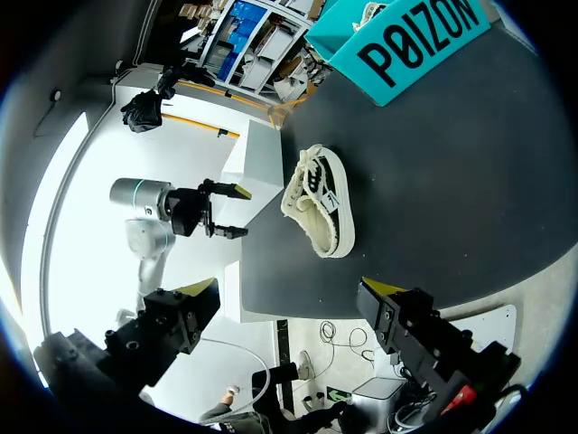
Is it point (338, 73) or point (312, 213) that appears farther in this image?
point (338, 73)

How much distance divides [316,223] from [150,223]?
38.7 centimetres

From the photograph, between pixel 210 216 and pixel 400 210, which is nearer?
pixel 400 210

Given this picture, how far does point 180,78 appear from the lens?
1382mm

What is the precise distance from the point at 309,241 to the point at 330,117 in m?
0.337

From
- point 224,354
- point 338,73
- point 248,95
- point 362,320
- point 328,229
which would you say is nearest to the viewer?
point 328,229

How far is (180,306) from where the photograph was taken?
6.7 cm

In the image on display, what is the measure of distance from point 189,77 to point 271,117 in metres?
1.162

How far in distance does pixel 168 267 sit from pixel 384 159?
164.6 centimetres

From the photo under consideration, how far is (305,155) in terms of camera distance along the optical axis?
39.6cm

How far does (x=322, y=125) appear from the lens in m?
0.488

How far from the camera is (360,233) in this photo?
32.7 centimetres

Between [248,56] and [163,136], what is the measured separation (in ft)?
4.315

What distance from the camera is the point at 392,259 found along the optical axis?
26.2 centimetres

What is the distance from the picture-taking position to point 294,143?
605 mm

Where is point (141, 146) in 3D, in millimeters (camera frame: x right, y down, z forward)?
(-1525, -708, 1414)

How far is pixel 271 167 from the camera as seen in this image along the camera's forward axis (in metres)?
0.616

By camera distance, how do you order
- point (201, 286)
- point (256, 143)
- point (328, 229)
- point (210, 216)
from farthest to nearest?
point (256, 143)
point (210, 216)
point (328, 229)
point (201, 286)

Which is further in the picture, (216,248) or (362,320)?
(216,248)

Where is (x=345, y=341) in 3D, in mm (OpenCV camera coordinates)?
(390, 887, 1083)

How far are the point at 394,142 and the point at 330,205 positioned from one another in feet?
0.554

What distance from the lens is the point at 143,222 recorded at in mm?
352

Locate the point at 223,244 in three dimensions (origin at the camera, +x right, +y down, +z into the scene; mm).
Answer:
(-601, 266, 1636)
